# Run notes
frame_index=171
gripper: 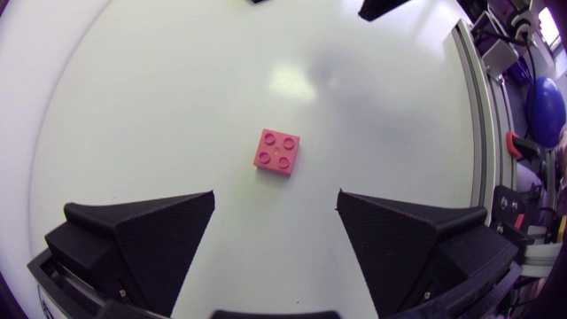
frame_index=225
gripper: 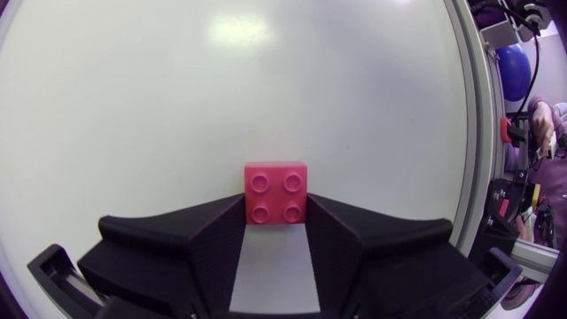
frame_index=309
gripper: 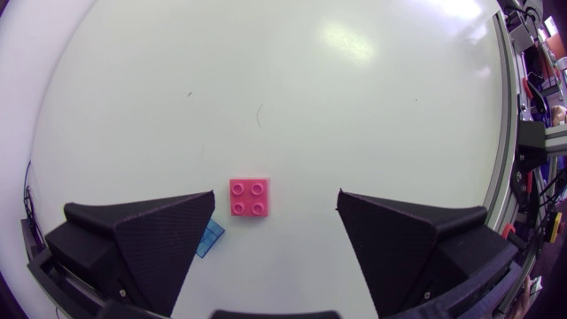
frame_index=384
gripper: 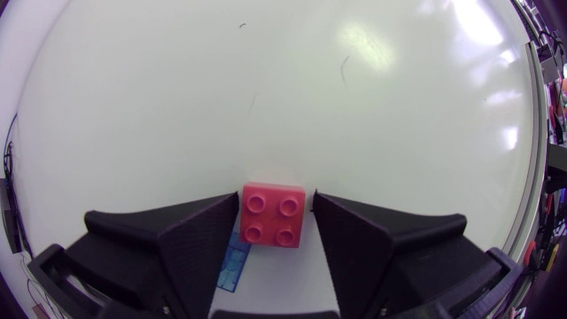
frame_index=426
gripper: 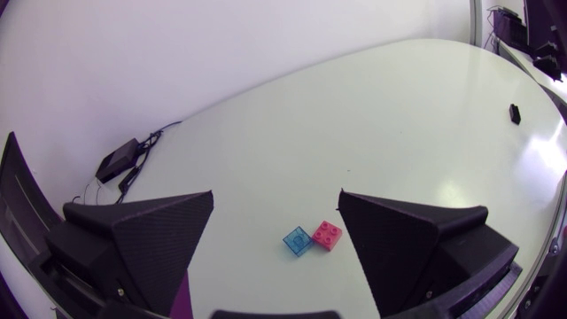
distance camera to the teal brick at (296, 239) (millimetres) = 259
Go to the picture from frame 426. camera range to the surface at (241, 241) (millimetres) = 301
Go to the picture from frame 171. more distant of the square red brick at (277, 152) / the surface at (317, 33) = surface at (317, 33)
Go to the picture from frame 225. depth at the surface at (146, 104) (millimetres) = 106
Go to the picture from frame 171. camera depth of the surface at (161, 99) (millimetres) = 209
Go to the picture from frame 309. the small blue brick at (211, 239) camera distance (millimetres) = 159
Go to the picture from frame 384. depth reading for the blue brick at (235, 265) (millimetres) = 110
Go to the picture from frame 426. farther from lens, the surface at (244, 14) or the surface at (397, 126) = surface at (244, 14)
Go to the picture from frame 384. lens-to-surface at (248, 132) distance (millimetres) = 121
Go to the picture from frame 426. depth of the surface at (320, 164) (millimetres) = 368
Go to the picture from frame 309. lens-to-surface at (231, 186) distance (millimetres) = 165
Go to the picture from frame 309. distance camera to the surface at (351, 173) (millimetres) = 172
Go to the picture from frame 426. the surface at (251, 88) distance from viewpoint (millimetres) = 712
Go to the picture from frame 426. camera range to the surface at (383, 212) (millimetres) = 66
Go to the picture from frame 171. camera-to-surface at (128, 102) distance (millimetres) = 215
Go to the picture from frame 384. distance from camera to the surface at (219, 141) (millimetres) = 122
